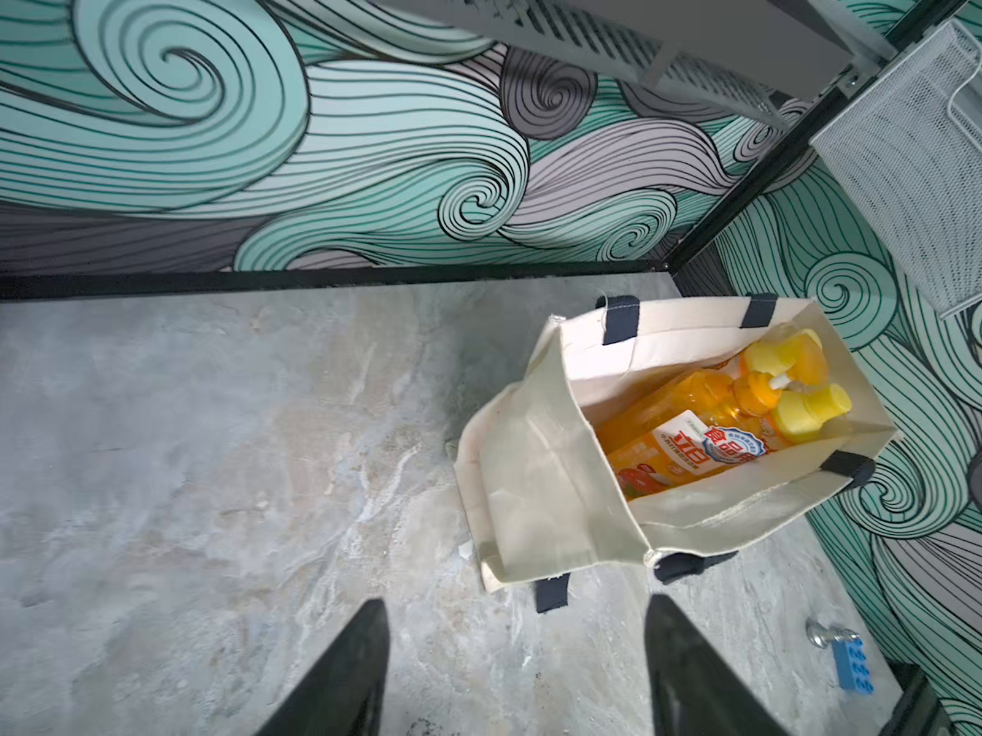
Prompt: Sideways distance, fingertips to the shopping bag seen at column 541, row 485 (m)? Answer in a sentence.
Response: Lining my fingers up with the shopping bag takes a sideways move of 0.019 metres to the right.

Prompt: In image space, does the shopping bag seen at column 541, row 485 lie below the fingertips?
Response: No.

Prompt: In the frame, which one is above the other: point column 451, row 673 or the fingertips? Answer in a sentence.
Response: The fingertips appear above point column 451, row 673 in the frame.

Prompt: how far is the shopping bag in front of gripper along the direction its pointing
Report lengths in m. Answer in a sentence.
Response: Counting only the direction the gripper points, the shopping bag is ahead of the jaw tips by 0.174 metres.

